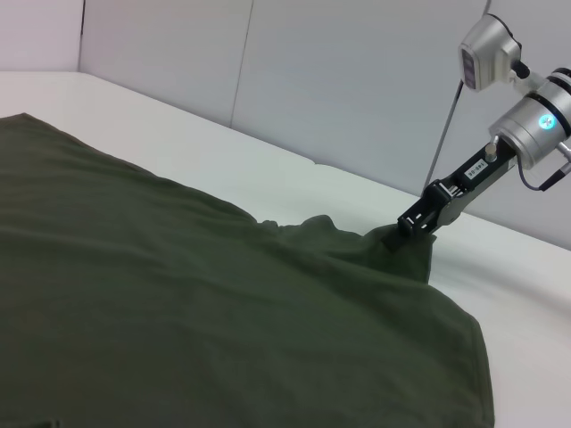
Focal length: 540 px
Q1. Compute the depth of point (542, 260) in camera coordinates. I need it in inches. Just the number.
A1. 28.3

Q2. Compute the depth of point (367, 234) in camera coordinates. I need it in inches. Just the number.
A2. 24.4

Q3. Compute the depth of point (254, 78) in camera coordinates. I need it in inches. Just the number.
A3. 37.5

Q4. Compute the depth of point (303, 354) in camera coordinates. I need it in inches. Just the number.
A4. 15.9

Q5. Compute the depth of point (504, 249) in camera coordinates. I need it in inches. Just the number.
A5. 28.6

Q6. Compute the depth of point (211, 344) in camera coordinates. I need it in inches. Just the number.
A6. 15.4

